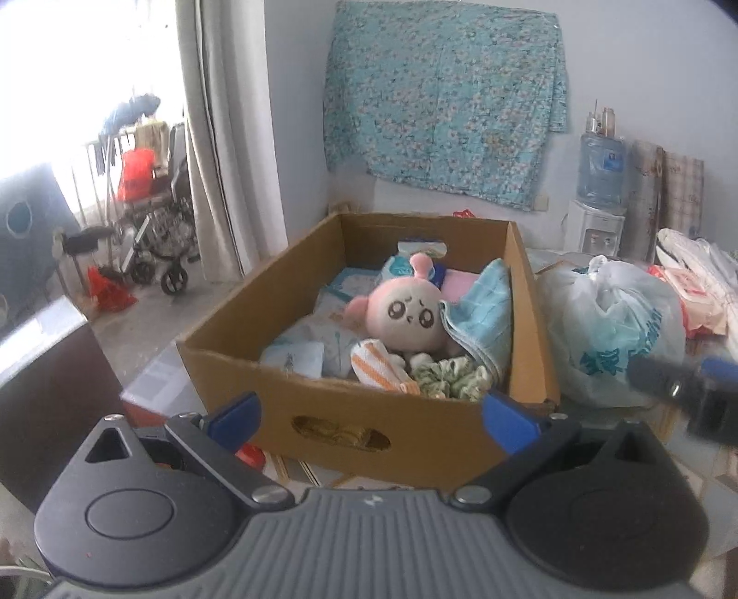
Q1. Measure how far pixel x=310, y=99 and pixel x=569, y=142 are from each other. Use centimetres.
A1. 144 cm

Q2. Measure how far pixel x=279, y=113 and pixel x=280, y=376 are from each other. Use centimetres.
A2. 155 cm

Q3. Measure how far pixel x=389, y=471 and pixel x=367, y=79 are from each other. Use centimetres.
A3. 199 cm

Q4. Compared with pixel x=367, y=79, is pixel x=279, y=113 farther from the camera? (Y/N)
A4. N

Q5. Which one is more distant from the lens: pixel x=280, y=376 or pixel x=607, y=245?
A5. Pixel x=607, y=245

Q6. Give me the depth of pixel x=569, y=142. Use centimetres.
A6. 149 cm

